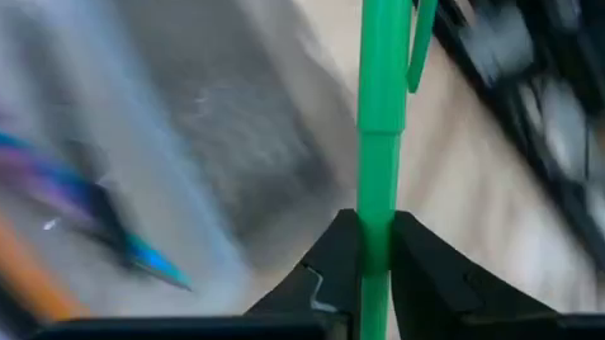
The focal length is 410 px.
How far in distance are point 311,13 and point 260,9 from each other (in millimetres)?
55

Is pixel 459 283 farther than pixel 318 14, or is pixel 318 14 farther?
pixel 318 14

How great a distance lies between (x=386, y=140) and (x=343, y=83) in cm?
24.2

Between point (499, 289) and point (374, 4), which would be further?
point (374, 4)

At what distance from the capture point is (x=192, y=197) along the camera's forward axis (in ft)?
0.608

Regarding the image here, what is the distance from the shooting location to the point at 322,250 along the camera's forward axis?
8.1cm

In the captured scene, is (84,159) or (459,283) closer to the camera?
(459,283)

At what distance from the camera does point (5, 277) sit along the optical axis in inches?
6.27

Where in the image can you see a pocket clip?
(426, 14)

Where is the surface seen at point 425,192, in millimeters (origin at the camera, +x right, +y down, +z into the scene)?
(109, 19, 354)

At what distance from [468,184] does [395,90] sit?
349mm

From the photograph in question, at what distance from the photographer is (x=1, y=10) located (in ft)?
0.644

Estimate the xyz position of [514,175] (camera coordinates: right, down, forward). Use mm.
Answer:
(253, 7, 471)

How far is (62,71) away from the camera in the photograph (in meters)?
0.202

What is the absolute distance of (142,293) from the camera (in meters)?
0.194

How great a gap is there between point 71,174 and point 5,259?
41mm

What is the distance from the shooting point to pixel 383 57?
0.086m

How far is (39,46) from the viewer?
7.85 inches
